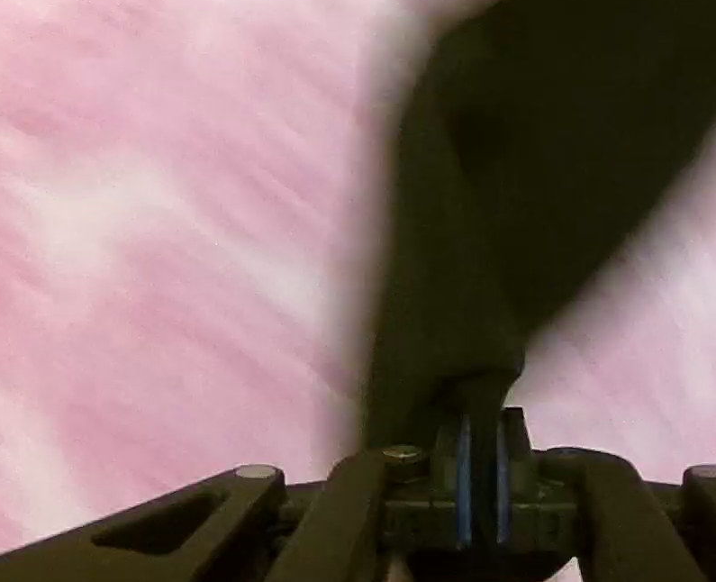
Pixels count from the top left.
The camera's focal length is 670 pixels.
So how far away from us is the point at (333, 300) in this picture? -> 0.282 metres
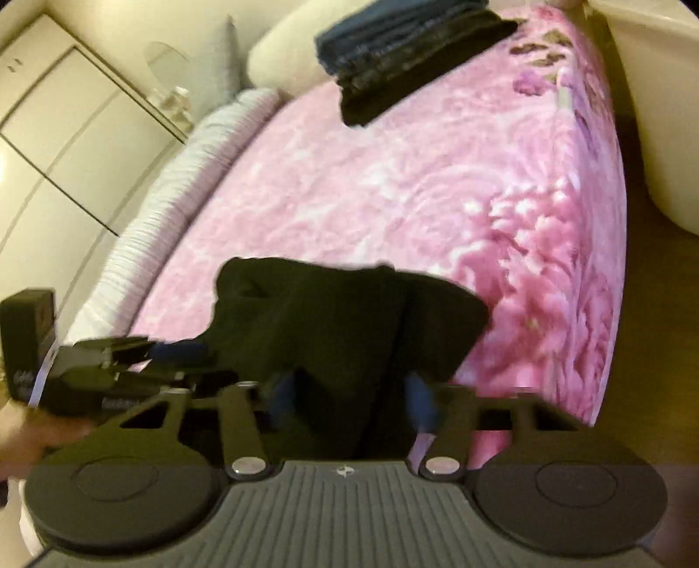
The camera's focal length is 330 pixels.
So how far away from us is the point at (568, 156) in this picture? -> 0.208 metres
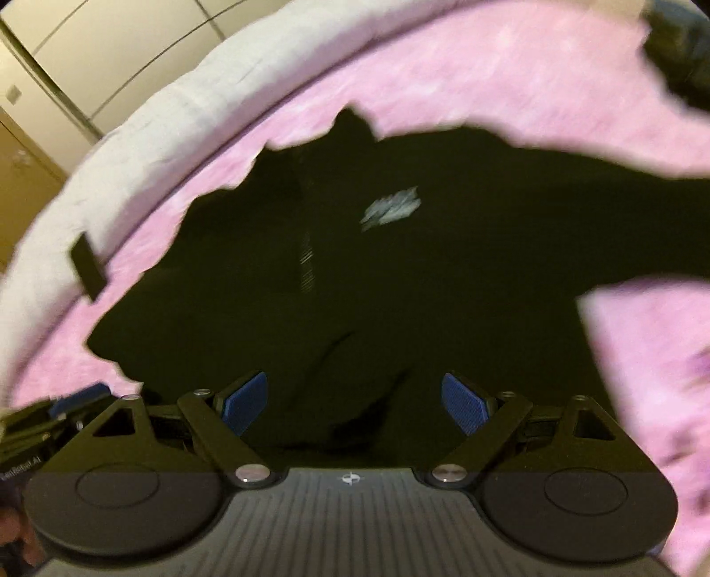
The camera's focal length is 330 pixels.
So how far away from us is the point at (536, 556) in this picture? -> 0.034 metres
